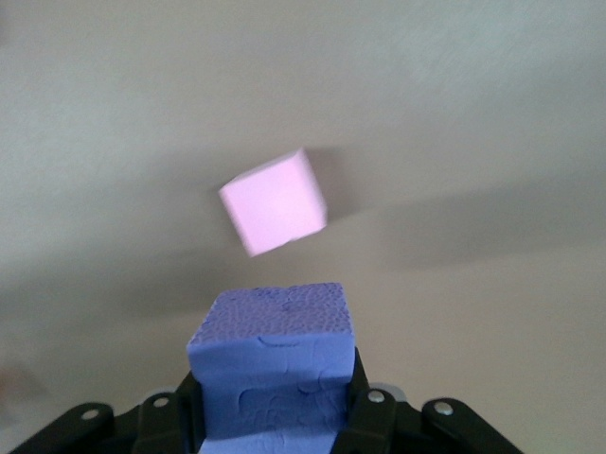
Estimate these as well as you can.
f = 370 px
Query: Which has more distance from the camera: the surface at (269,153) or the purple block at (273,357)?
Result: surface at (269,153)
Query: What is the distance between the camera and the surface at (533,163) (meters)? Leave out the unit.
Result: 0.314
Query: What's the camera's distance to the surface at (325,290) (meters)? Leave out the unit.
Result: 0.158
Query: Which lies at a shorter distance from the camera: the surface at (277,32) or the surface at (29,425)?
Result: surface at (277,32)
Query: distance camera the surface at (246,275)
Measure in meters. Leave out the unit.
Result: 0.362
